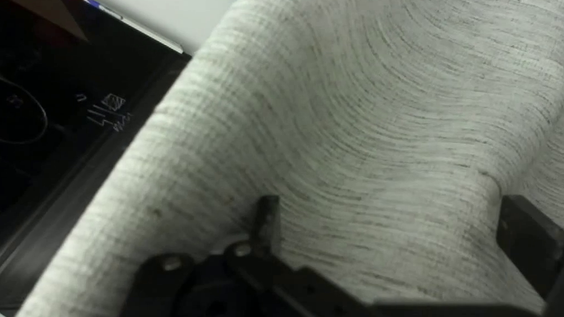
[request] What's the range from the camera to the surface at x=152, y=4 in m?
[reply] 1.59 metres.
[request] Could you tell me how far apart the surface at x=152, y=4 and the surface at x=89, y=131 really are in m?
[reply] About 0.55 metres.
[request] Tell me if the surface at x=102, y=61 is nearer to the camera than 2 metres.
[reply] Yes.
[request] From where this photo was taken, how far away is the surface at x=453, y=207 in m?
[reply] Estimated at 0.16 metres.
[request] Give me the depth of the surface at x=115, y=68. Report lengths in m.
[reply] Looks like 1.45 metres.
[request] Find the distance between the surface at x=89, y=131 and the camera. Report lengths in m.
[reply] The depth is 1.40 metres.
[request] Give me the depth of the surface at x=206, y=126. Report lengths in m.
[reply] 0.13 metres.
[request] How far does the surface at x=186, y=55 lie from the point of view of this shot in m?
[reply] 1.50 metres.
